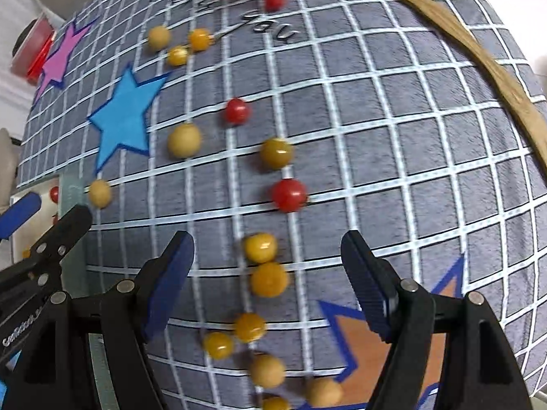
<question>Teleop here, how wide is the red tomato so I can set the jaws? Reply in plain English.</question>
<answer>Close to 2.1 cm.</answer>
